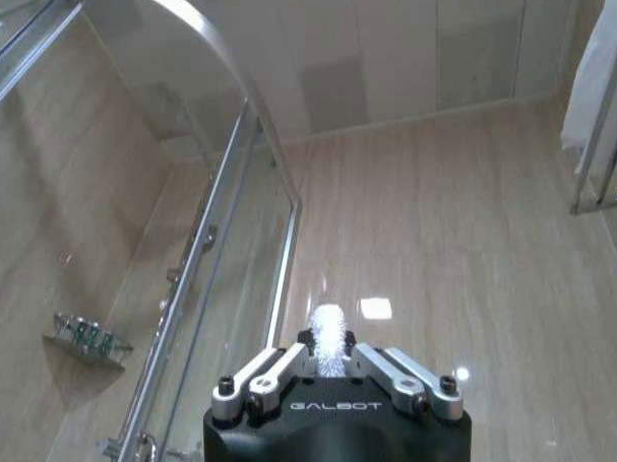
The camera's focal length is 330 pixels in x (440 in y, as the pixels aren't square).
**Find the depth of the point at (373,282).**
The point at (373,282) sits about 121cm away.

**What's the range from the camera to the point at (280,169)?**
137cm.

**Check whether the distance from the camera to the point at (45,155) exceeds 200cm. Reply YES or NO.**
NO.

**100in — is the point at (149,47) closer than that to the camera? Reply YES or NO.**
YES.

